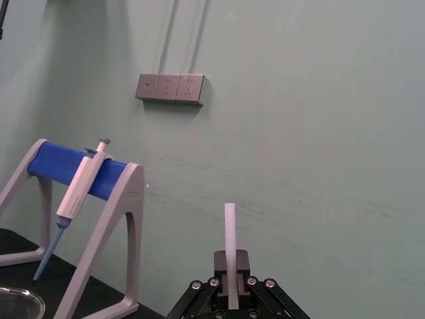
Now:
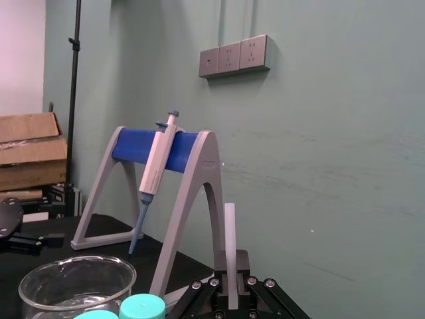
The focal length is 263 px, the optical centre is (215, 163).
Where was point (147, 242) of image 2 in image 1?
[54, 263]
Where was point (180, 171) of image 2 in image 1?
[103, 198]
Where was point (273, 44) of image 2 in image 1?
[208, 85]
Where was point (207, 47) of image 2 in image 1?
[147, 71]
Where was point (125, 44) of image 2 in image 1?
[59, 43]
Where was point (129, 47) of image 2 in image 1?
[63, 48]
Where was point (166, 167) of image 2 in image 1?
[89, 192]
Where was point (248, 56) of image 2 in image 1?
[185, 90]
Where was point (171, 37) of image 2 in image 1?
[112, 51]
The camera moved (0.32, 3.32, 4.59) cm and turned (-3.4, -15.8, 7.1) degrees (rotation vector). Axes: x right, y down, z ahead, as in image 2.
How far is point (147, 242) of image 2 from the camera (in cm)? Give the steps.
Match in image 1: (54, 263)
Lens distortion: small
Without the rotation = (54, 263) rotated by (3.4, 15.8, -7.1) degrees = (154, 248)
Parallax in x = 154 - 147 = 7 px, too small to triangulate
Depth ~ 63.9 cm
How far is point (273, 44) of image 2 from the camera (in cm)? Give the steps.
Match in image 1: (208, 85)
Lens distortion: small
Without the rotation = (208, 85) rotated by (3.4, 15.8, -7.1) degrees = (271, 62)
Parallax in y = 62 - 44 = 18 px
Pixels from centre = 62 - 163 = -101 px
Depth = (focal length * move down - pixels from centre * move ahead) / parallax = (263 * 3.32 - (-101) * 4.59) / 18 = (873.16 - (-463.59)) / 18 = 1336.75 / 18 = 74.3 cm
